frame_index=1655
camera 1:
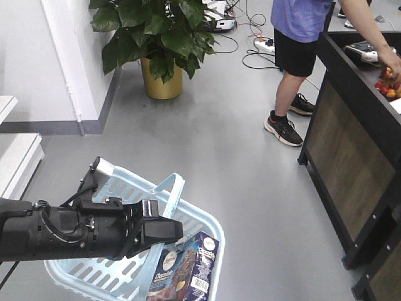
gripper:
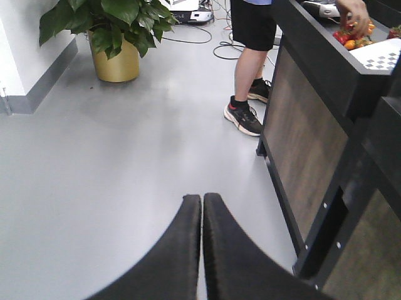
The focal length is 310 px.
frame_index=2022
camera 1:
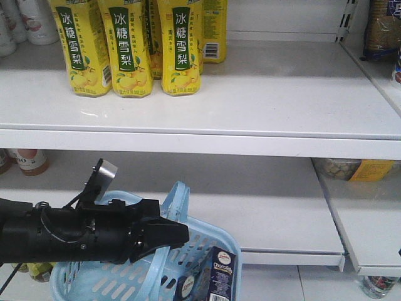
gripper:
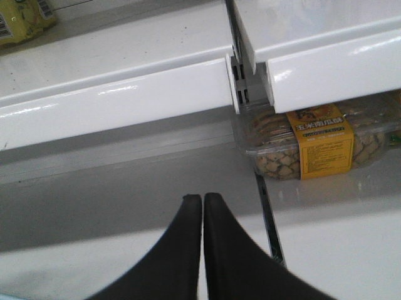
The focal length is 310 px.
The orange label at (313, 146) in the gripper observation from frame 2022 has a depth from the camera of 0.43 metres.
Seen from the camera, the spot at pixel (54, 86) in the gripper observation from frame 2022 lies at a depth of 0.20 metres.
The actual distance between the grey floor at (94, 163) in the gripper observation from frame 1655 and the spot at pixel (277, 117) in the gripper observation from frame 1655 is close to 0.87 metres.
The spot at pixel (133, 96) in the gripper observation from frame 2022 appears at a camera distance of 0.19 metres.
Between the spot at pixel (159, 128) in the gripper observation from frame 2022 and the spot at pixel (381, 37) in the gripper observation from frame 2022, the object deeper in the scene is the spot at pixel (159, 128) in the gripper observation from frame 2022.
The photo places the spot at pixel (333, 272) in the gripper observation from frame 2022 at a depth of 0.36 metres.
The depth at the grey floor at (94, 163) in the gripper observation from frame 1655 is 1.47 metres.
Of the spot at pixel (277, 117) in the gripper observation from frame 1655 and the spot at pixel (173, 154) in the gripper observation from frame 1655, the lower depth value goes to the spot at pixel (277, 117) in the gripper observation from frame 1655.
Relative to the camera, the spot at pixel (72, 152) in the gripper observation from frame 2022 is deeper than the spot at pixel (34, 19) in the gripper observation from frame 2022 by 0.26 metres.
